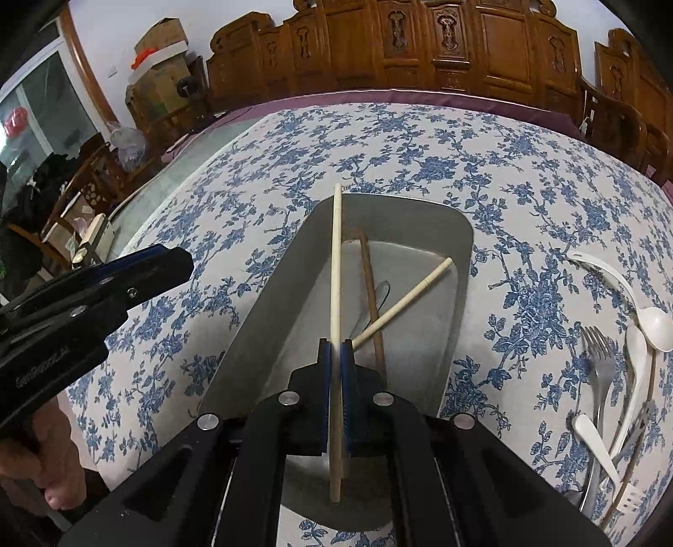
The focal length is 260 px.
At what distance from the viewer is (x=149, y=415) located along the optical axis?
181mm

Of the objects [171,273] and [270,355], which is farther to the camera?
[270,355]

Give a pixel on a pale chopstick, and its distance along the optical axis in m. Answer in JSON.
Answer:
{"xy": [404, 299], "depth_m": 0.189}

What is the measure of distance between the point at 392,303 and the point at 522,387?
120 millimetres

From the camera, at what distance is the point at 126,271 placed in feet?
0.28

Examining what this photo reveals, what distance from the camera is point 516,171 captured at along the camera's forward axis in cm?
25.7

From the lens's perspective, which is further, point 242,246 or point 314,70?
point 314,70

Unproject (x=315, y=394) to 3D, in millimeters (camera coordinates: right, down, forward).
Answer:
(-7, 39, 85)

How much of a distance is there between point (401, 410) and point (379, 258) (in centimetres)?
16.3

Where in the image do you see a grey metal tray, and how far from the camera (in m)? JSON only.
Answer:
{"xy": [433, 219], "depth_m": 0.185}

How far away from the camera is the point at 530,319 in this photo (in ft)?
0.52

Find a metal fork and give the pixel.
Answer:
(600, 358)

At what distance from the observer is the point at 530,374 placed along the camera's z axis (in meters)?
0.14

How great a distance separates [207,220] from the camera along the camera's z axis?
33.7cm

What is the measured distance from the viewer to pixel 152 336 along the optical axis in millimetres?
237

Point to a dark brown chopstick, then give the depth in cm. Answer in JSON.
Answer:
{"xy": [372, 295], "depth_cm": 20.3}

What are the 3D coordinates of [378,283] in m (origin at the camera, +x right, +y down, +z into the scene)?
(0.036, 0.000, 0.209)

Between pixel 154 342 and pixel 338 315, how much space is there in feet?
0.75

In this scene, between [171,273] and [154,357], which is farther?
[154,357]

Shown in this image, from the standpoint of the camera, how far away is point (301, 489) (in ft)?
0.43

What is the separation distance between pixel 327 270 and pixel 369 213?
0.203 feet
